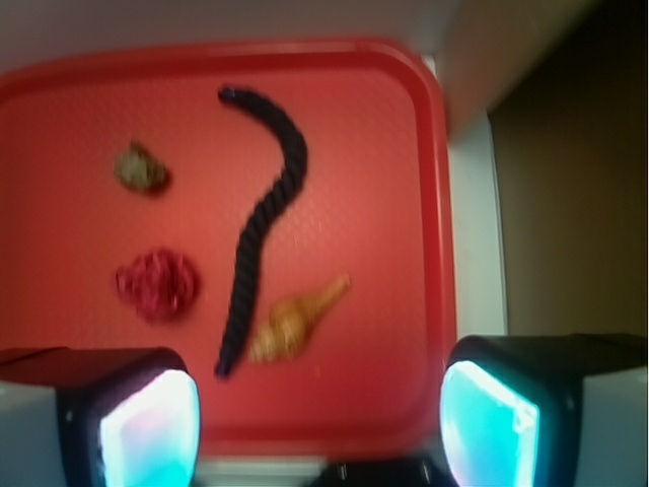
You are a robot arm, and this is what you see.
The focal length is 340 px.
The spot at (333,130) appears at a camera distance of 26 centimetres.
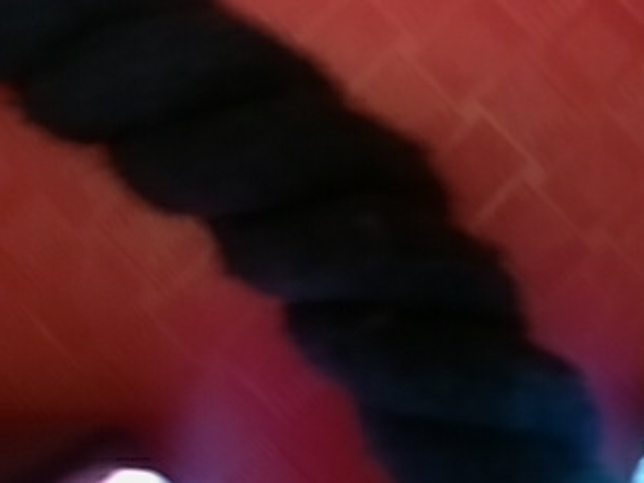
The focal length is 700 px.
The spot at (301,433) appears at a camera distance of 7 centimetres.
